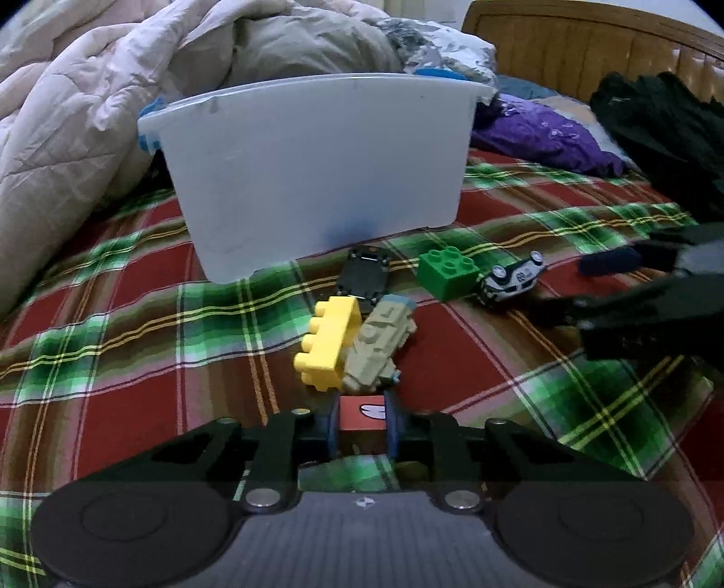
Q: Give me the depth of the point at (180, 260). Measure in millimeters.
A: around 266mm
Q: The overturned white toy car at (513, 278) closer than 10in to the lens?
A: yep
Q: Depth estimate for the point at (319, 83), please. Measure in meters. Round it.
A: around 0.16m
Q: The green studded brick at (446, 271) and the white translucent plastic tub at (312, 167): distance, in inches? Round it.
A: around 4in
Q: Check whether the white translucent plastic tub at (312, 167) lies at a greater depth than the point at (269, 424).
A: yep
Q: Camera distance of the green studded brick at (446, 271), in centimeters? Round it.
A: around 20cm
